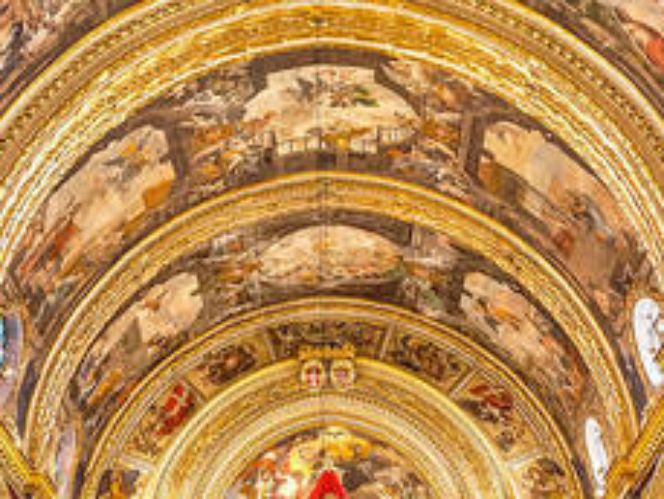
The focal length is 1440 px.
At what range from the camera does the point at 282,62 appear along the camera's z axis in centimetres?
2073

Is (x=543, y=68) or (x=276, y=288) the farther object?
(x=276, y=288)

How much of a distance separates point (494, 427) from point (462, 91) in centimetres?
883

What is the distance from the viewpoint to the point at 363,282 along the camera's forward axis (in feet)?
88.0

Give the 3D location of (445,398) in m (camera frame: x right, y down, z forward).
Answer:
(2.19, 2.90, 27.71)

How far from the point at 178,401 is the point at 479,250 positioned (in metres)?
7.01

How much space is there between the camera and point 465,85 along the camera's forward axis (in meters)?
20.5

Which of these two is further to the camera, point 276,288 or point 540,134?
point 276,288

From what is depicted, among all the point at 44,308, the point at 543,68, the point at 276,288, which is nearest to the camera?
the point at 543,68

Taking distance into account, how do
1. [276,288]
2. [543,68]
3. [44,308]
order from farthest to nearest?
1. [276,288]
2. [44,308]
3. [543,68]

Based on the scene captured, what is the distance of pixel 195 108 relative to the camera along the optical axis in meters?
21.1

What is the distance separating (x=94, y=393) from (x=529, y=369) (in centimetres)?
786

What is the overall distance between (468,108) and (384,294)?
674 cm

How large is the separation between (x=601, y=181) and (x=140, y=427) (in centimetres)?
1127

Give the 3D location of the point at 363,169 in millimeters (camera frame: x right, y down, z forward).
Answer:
(519, -1277, 23608)

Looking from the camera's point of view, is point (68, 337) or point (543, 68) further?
point (68, 337)

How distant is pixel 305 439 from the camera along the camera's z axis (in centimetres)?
2899

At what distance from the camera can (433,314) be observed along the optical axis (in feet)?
88.6

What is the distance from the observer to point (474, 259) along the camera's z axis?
80.9 ft

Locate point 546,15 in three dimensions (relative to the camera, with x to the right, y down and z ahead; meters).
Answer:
(2.68, -2.89, 18.26)

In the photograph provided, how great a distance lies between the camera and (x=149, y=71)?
19.2 m

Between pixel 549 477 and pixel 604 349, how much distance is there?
18.1 ft

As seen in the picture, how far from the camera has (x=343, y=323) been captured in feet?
91.5
